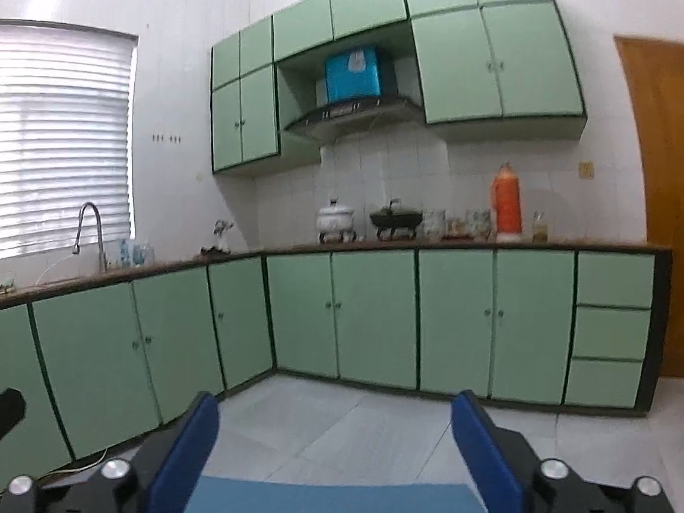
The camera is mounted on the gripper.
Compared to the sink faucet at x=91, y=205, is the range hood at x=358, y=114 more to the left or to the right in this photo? Right
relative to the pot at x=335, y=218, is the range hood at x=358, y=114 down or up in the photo Up
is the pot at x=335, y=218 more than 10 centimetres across Yes
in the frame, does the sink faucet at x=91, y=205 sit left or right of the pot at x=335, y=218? Left
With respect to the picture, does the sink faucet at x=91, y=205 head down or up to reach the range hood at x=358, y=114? Up
